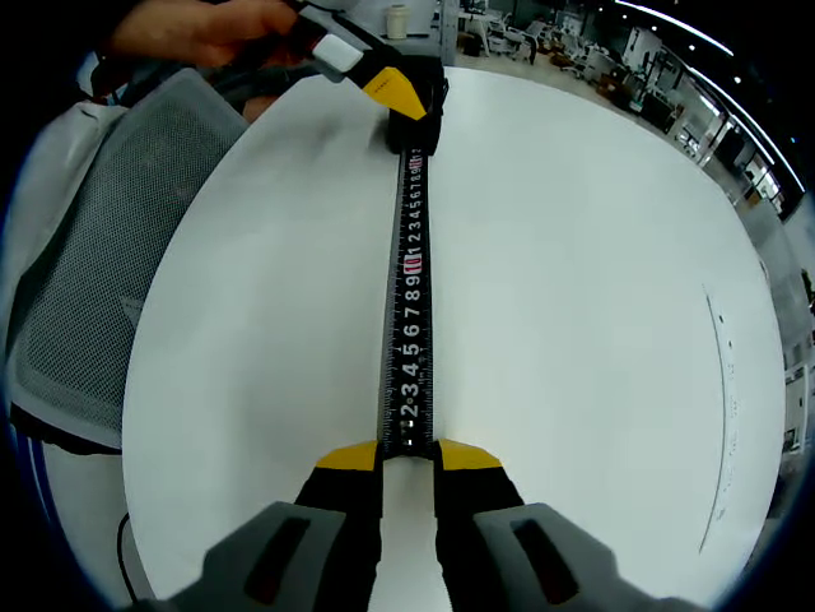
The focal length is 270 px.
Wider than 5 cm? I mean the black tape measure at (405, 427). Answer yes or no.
no
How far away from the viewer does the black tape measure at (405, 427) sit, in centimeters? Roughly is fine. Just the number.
11
